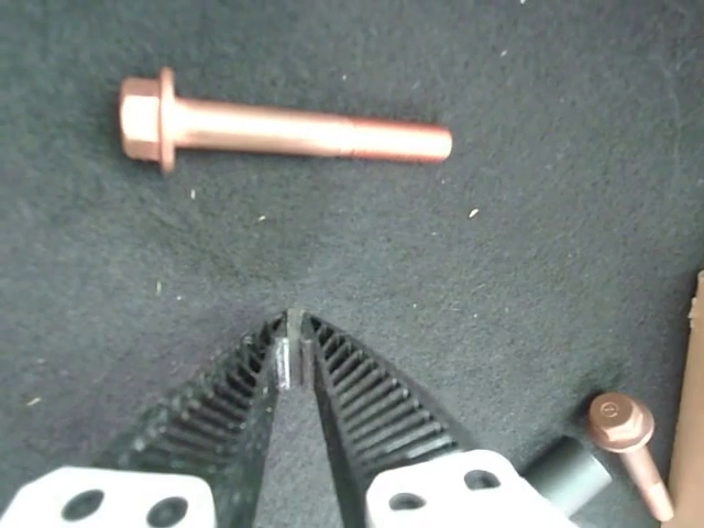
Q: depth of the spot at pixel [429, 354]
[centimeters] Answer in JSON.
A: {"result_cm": 20.4}
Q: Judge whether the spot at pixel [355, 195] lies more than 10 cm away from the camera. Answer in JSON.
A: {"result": true}
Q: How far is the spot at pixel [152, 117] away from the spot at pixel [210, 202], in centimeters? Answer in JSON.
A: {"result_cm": 3.5}
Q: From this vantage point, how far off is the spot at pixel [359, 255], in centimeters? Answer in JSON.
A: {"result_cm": 18.2}
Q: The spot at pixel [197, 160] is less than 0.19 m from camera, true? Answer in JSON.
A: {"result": true}
